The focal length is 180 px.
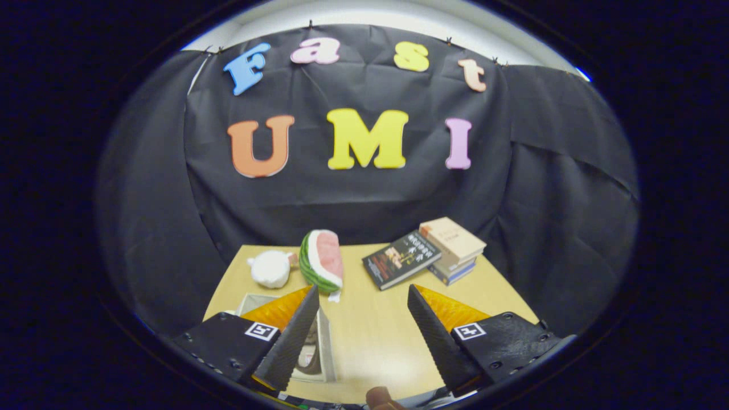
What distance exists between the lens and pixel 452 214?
0.967 metres

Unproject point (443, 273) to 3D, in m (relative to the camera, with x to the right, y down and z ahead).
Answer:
(0.273, 0.272, 0.599)

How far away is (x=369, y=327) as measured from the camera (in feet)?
1.395

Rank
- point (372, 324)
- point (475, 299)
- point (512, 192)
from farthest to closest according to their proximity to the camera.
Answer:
point (512, 192) → point (475, 299) → point (372, 324)

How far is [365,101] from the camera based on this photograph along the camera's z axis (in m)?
0.661

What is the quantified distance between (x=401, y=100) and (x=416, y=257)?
0.756 metres

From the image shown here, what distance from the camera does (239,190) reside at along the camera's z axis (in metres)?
0.711

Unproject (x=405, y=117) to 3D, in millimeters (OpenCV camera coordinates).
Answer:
(161, -469, 715)

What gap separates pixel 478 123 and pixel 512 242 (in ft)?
2.769

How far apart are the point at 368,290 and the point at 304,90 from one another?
3.116 ft

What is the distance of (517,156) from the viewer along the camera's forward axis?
0.805m

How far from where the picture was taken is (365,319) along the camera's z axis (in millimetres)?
454

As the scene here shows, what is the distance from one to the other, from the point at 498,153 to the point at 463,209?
1.513ft

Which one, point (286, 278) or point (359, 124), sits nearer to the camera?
point (286, 278)

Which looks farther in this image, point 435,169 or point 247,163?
point 435,169

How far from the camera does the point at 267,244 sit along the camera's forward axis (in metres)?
0.848

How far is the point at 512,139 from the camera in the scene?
2.651 feet
